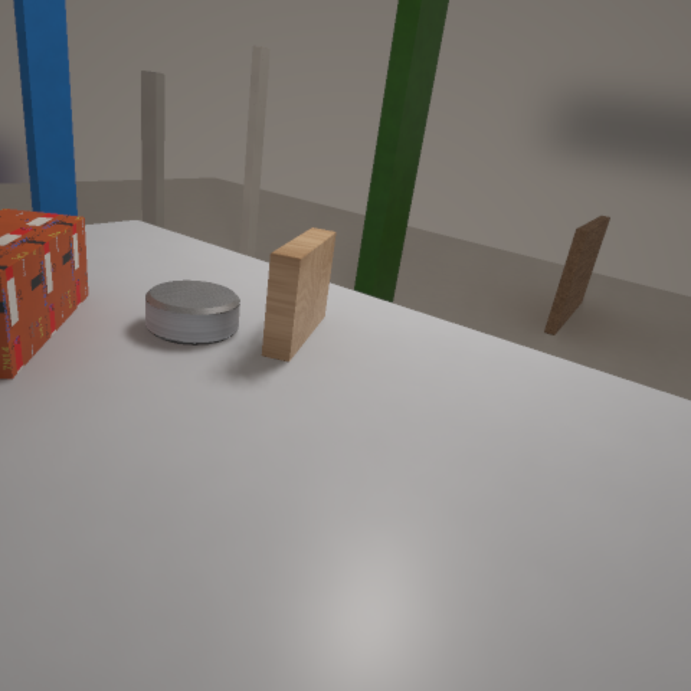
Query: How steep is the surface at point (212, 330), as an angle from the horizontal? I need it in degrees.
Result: 90
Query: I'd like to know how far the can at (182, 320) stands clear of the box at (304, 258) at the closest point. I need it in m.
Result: 0.036
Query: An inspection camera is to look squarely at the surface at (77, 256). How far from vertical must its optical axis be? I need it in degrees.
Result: 90
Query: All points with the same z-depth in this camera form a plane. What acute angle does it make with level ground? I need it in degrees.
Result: 67
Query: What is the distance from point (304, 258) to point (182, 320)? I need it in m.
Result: 0.119
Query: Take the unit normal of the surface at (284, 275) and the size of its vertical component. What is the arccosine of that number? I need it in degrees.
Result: 90
